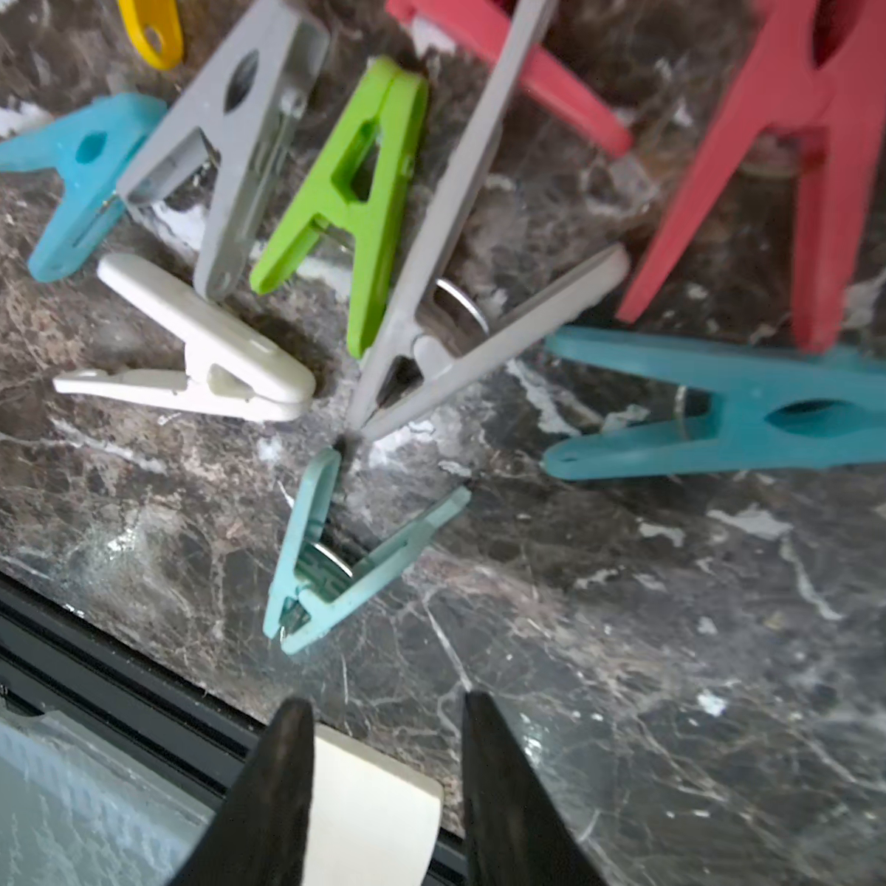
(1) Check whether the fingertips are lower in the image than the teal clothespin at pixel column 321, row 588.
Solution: yes
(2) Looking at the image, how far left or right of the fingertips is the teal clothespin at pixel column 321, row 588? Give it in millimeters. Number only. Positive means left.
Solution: +18
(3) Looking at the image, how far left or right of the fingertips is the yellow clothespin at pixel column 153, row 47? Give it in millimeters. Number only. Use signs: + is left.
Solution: +48
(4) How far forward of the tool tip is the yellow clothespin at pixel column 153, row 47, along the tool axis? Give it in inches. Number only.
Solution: 2.4
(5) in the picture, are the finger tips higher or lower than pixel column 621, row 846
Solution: higher
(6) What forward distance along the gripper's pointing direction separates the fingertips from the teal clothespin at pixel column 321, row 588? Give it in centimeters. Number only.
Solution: 3.7
